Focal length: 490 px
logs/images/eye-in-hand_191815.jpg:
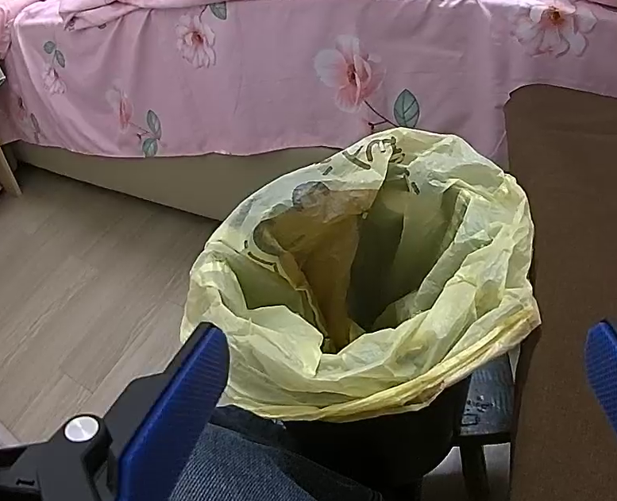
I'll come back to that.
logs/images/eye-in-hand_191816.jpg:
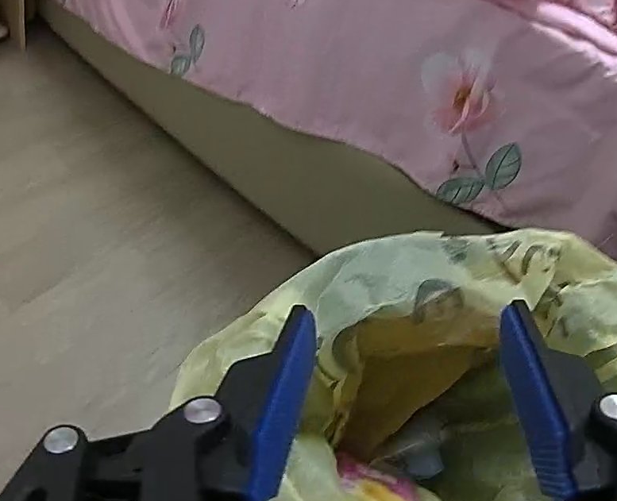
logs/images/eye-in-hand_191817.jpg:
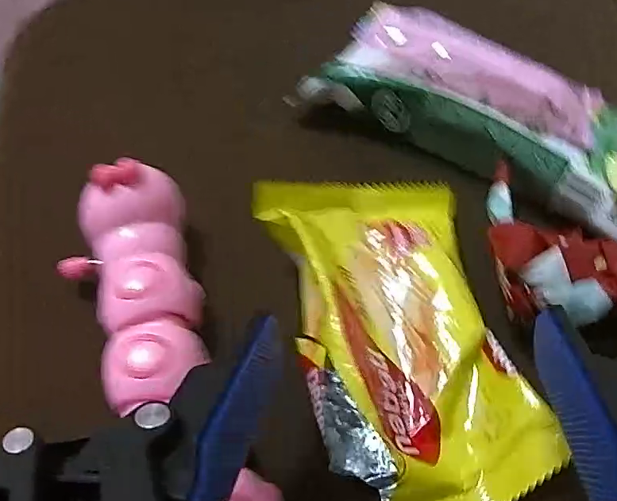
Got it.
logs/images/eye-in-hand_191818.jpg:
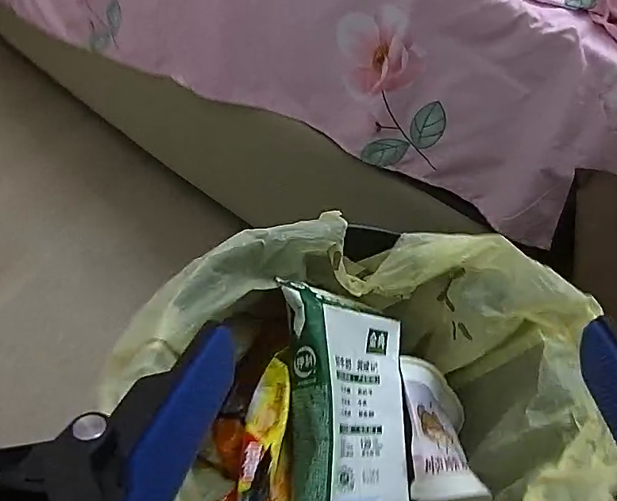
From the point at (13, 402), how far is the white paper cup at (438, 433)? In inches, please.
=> It's about 25.4 in.
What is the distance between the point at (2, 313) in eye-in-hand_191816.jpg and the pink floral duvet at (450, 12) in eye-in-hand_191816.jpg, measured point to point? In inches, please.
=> My estimate is 32.1 in.
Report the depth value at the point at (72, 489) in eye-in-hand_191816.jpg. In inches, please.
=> It's roughly 2.7 in from the lens.
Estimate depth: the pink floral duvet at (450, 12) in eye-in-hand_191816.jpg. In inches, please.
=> The depth is 19.6 in.
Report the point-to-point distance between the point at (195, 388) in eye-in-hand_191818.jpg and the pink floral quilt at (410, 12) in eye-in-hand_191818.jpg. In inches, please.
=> It's about 19.1 in.
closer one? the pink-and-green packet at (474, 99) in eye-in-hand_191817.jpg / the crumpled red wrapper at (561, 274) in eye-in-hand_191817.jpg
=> The crumpled red wrapper is closer to the camera.
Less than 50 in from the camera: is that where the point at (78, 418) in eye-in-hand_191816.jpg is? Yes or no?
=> yes
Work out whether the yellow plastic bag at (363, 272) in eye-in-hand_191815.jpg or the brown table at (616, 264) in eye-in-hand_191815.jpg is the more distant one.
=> The yellow plastic bag is the more distant one.
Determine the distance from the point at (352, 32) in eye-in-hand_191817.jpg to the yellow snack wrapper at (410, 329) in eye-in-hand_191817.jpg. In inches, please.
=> Straight line: 8.0 in.
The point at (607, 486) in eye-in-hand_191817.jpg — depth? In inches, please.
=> Maybe 2.4 in.
